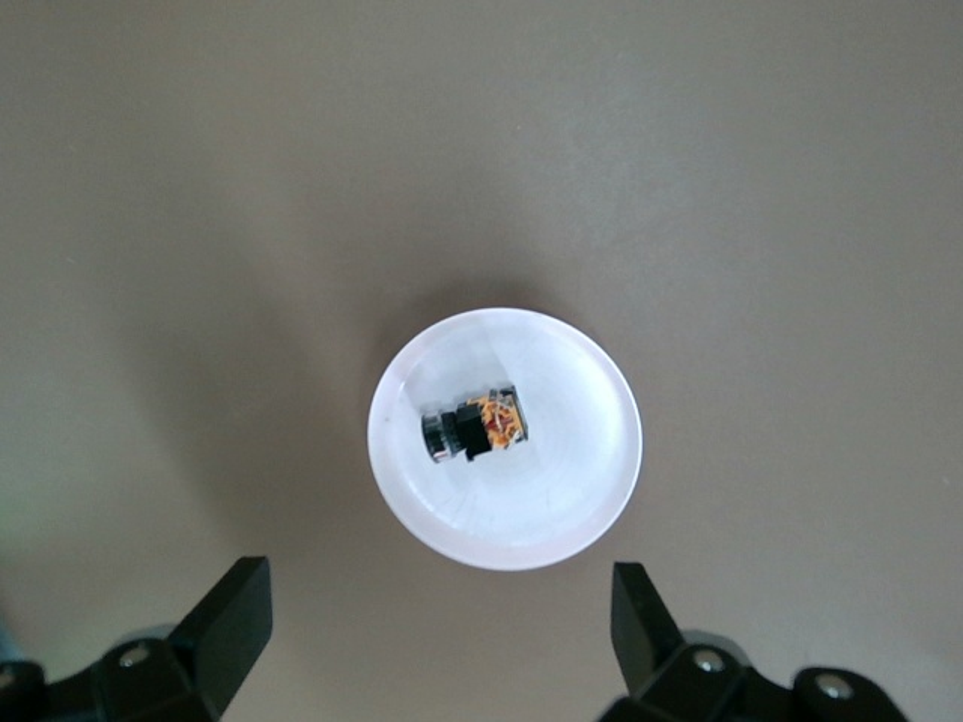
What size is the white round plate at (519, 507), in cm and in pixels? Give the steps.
Actual span ≈ 18.6 cm
Edge pixels: (369, 439), (641, 439)
Span in the image = 641 - 369 = 272 px
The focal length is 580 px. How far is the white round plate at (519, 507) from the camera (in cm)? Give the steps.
Depth = focal length * actual span / span in the image = 580 * 18.6 / 272 = 39.7 cm
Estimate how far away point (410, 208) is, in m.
0.39
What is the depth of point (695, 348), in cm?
38.3
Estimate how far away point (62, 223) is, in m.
0.41
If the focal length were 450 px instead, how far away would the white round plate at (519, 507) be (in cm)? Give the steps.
Depth = focal length * actual span / span in the image = 450 * 18.6 / 272 = 30.8 cm
